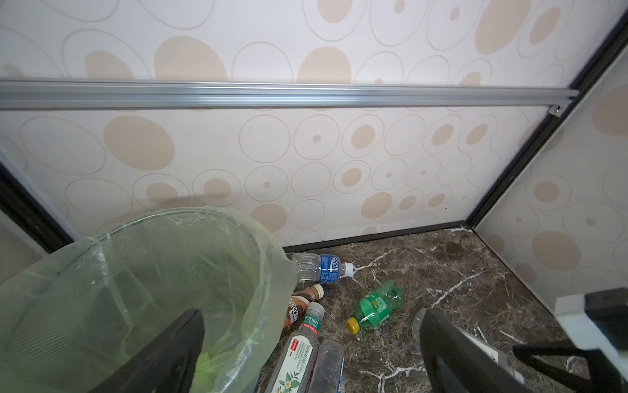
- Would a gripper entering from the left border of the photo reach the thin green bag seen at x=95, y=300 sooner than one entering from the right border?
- Yes
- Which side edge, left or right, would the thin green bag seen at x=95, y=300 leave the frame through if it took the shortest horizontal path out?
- Left
